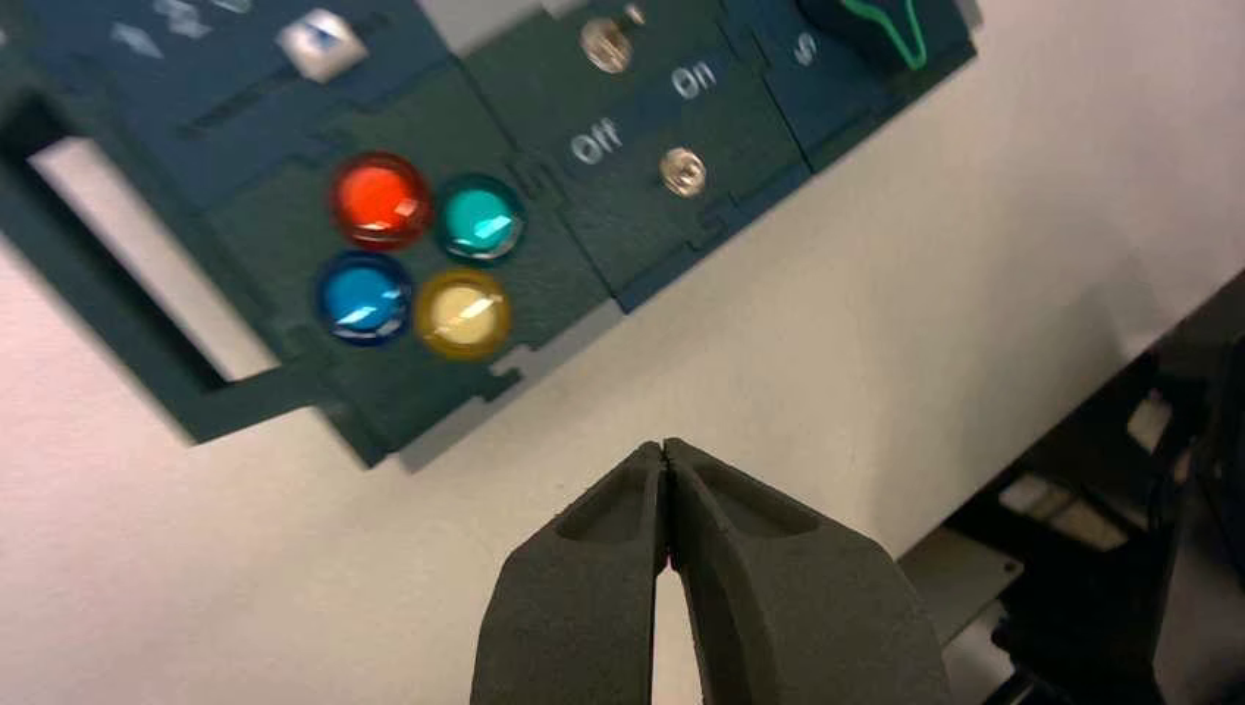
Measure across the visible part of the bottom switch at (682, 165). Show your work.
Real size ≈ 1.9 cm
Endpoints: (682, 147), (682, 197)
Size in the image = 197 - 147 = 50 px
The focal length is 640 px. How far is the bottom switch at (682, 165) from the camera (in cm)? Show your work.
Distance = focal length × real size / size in the image = 640 × 1.9 / 50 = 24.3 cm
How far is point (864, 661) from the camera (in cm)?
6.9
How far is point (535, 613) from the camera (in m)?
0.071
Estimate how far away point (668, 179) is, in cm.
24.3
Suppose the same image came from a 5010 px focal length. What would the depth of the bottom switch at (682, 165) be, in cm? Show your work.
Distance = focal length × real size / size in the image = 5010 × 1.9 / 50 = 190.4 cm
